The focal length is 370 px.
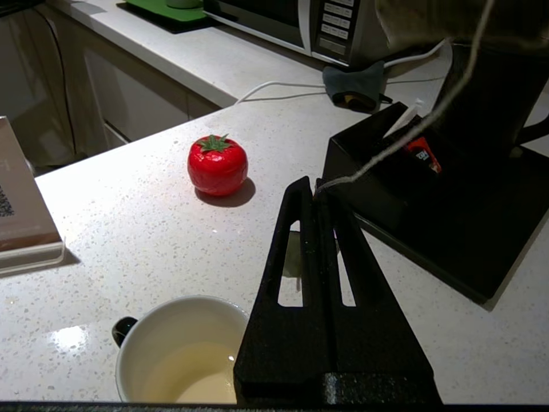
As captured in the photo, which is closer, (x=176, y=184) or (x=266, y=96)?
(x=176, y=184)

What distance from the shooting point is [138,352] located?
0.242 metres

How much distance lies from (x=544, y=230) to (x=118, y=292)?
1.731ft

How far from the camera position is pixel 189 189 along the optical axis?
500 millimetres

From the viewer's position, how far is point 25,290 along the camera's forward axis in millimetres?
371

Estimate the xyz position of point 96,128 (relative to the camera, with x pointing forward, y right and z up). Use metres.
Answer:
(1.484, -0.705, 0.309)

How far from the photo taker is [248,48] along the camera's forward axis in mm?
910

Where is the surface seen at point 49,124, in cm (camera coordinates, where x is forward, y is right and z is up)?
(170.9, -102.6, 37.4)

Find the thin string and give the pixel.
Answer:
[406, 141]

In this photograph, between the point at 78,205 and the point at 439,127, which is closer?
the point at 78,205

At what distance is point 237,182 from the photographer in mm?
469

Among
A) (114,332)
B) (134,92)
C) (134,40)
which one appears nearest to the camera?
(114,332)

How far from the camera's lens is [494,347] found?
0.357 m

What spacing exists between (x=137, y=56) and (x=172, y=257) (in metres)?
0.722

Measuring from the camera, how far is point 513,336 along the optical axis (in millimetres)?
367

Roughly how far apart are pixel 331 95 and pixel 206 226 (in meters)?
0.392

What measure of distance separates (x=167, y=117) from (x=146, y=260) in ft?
2.255

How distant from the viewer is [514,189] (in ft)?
1.720
